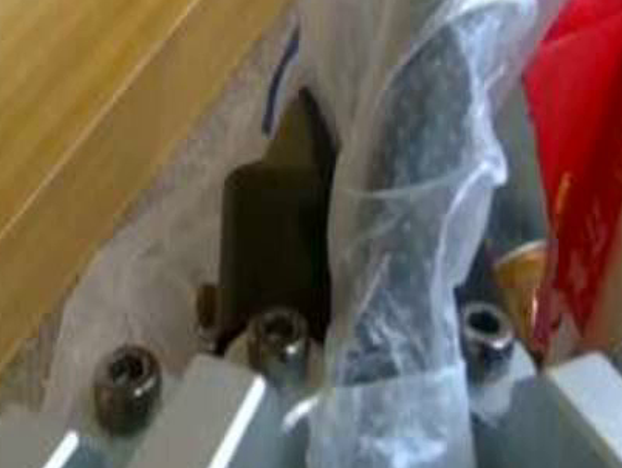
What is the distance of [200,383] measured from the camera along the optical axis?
91mm

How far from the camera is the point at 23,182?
0.994 feet

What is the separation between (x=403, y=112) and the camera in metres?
0.108

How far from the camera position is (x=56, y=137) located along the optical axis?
312 millimetres

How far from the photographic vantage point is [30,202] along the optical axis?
302 millimetres

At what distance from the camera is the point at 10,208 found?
0.980 ft

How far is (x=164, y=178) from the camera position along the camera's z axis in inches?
15.67

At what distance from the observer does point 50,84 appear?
31.9 centimetres
